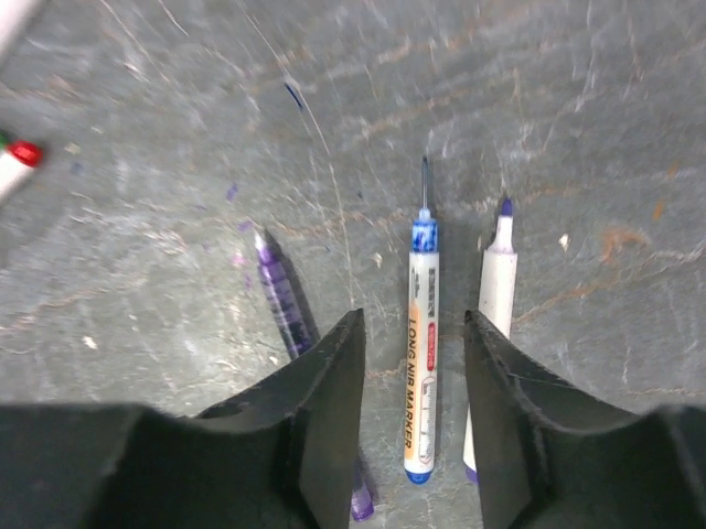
Tell me how much farther the gripper must advance to line up with the white pen at (499, 265). (in centimetres) Reply in plain English.
Answer:
Estimated 3.1 cm.
Does reaching the red cap at (28, 153) mean moving the hand left or right? Reply in plain English.
Answer:
I'd say left.
The white pen at (499, 265) left of the gripper?
Answer:
No.
Estimate the distance from the fingertips to the blue cap at (417, 478). (in centimetres) Reply in plain English.
Answer:
Approximately 7.8 cm.
If the hand keeps moving straight where it points, how far until the fingertips are level with the red cap at (28, 153)? (in centimetres) Reply in plain English.
Answer:
5.8 cm forward.
